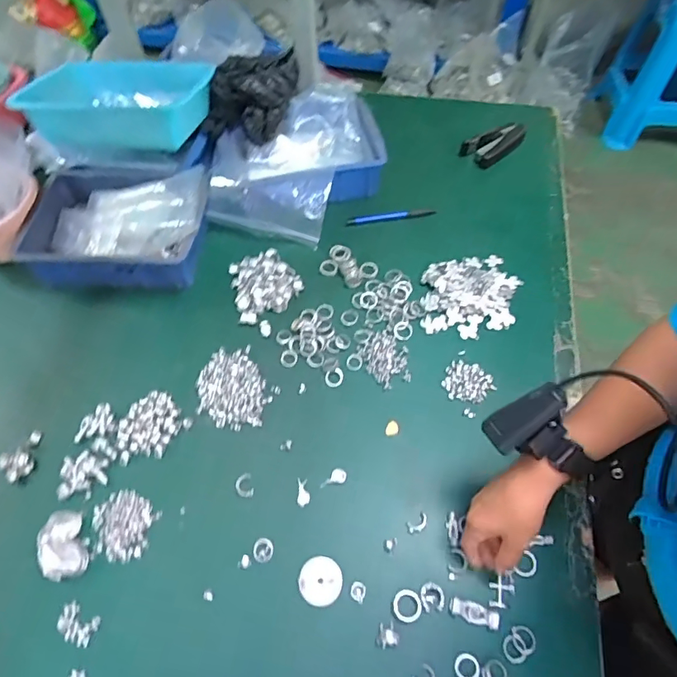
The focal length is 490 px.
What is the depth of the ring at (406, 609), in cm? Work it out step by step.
Opposite edges: (407, 589), (407, 623)
Real span ~ 3.4 cm
Span in pixels = 623 - 589 = 34 px
Depth = focal length * real span / span in pixels = 490 * 3.4 / 34 = 49.0 cm
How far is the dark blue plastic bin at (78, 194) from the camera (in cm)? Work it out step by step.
Opposite edges: (25, 226), (206, 230)
Real span ~ 26.3 cm
Span in pixels = sqrt((206 - 25)**2 + (230 - 226)**2) = 181 px
Depth = focal length * real span / span in pixels = 490 * 26.3 / 181 = 71.2 cm
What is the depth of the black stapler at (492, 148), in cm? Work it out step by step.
Opposite edges: (459, 156), (525, 128)
Real span ~ 12.2 cm
Span in pixels = sqrt((525 - 459)**2 + (156 - 128)**2) = 72 px
Depth = focal length * real span / span in pixels = 490 * 12.2 / 72 = 83.0 cm
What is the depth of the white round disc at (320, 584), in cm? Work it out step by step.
Opposite edges: (320, 555), (320, 607)
Real span ~ 5.3 cm
Span in pixels = 607 - 555 = 52 px
Depth = focal length * real span / span in pixels = 490 * 5.3 / 52 = 49.9 cm
